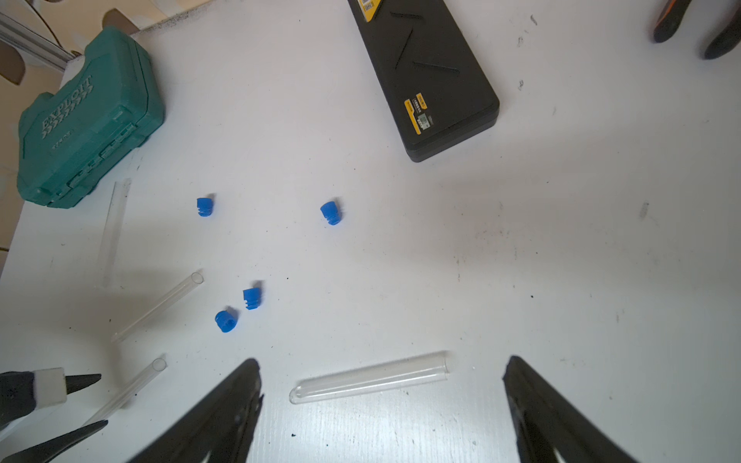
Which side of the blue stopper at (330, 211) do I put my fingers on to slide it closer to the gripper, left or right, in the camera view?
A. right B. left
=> B.
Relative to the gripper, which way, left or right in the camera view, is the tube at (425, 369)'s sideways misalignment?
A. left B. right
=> B.
